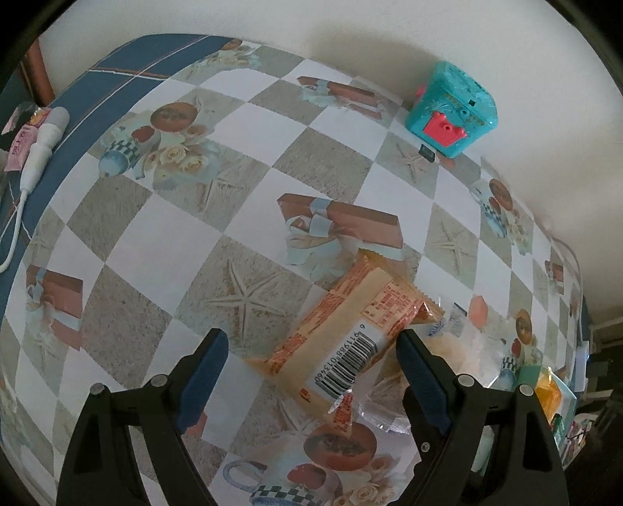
The orange-and-cream snack packet at (350, 323) sits 10.8 centimeters from the camera.
The distance from the camera to the table at (168, 233) is 13.6 centimeters.
The estimated depth of the spot at pixel (324, 222) from the camera is 16.3 centimeters.
Between the spot at pixel (197, 177) and the spot at pixel (405, 168), the one that lies farther from the camera is the spot at pixel (405, 168).
